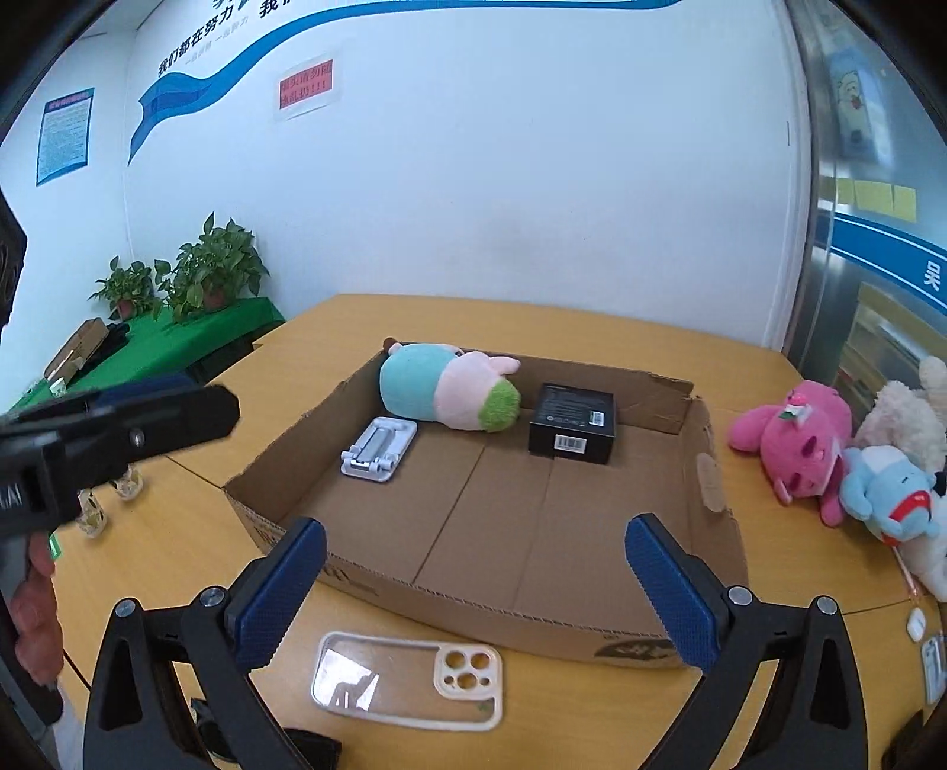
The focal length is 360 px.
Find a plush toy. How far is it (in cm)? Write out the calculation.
Position in the image: (435, 383)
Endpoints: (380, 373), (519, 399)
Span in pixels = √((519 - 380)² + (399 - 373)²) = 141 px
True span ≈ 17.6 cm
Distance from the camera = focal length · true span / span in pixels = 360 · 17.6 / 141 = 44.9 cm
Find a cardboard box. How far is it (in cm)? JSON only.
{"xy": [491, 541], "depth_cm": 33.2}
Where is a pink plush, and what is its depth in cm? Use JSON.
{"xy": [767, 431], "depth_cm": 36.8}
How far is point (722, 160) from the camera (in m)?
0.554
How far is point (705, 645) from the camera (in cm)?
5.5
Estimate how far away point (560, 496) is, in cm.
37.7
